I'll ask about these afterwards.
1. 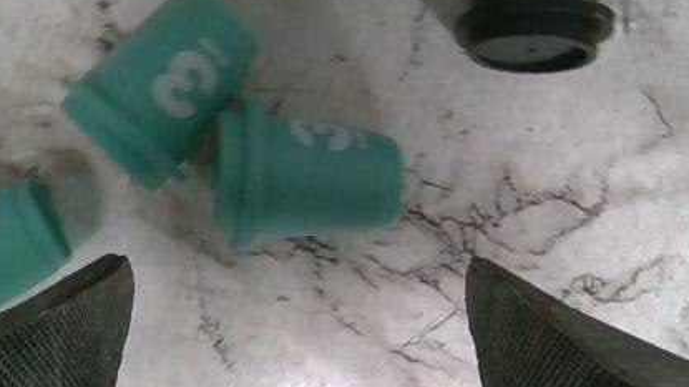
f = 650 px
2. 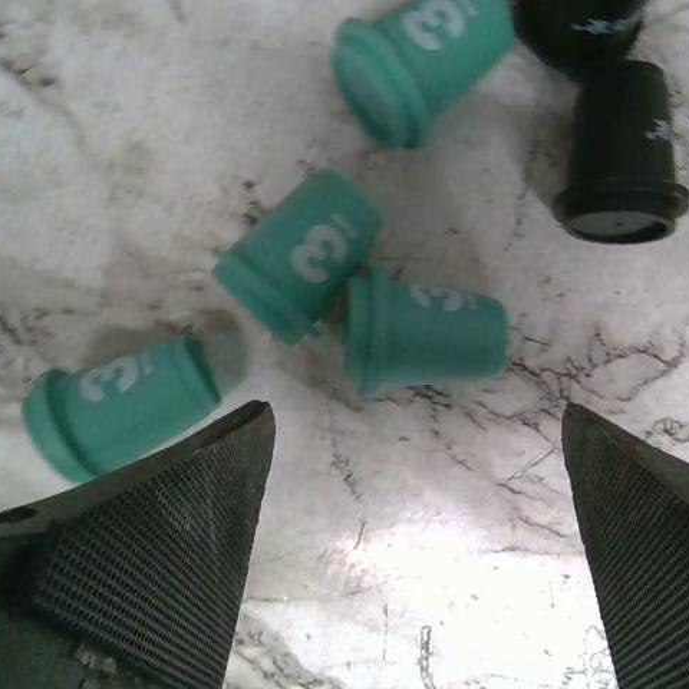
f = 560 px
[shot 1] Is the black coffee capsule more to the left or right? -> right
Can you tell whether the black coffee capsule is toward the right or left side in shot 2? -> right
